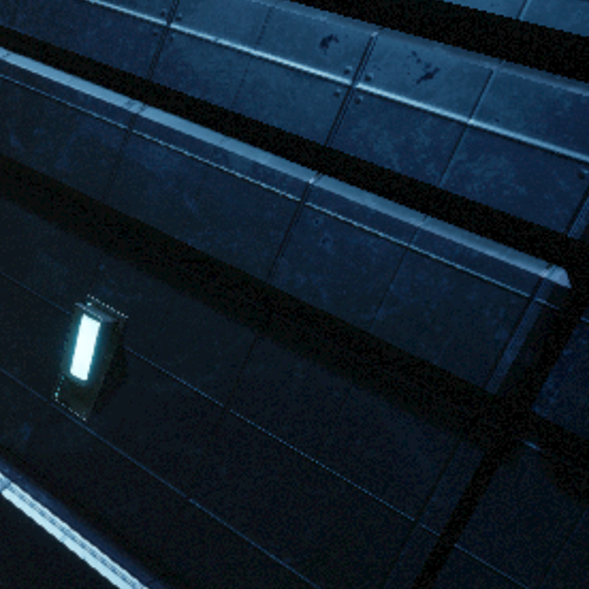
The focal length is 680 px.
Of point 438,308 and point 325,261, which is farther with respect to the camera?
point 325,261

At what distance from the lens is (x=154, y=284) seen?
509 centimetres

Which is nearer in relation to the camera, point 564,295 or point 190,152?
point 564,295

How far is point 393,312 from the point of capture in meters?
4.15

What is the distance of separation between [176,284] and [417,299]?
183 cm

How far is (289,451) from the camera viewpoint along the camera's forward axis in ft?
14.9

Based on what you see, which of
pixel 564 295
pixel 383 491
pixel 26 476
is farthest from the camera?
pixel 26 476

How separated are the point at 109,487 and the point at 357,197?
9.44 feet

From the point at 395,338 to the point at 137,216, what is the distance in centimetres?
208

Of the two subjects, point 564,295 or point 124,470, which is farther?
point 124,470

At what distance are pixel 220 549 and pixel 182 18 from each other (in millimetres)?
3726

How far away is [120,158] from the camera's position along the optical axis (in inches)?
198

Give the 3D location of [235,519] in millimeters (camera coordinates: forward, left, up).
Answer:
(4662, 423, -1610)

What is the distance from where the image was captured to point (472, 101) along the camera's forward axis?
4.10m

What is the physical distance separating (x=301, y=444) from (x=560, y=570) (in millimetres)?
1693

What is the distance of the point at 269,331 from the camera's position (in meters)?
4.69

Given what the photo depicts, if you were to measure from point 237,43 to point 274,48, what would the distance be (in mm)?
276

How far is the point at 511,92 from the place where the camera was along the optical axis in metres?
4.02

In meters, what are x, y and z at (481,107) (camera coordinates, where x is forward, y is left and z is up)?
(4.08, -1.02, 1.01)

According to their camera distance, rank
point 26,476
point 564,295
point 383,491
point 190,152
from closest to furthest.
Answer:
point 564,295
point 383,491
point 190,152
point 26,476

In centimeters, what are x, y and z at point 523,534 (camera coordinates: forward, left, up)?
(395, -132, -141)

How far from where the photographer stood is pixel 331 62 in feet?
14.6

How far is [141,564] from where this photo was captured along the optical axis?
16.5 feet
